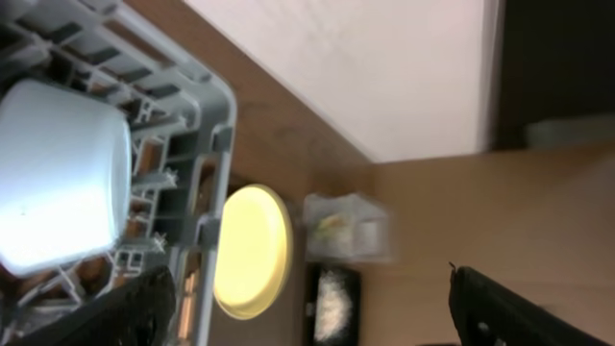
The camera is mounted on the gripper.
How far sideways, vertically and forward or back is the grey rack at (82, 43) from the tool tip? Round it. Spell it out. nineteen centimetres to the left, then six centimetres up, then twenty centimetres forward
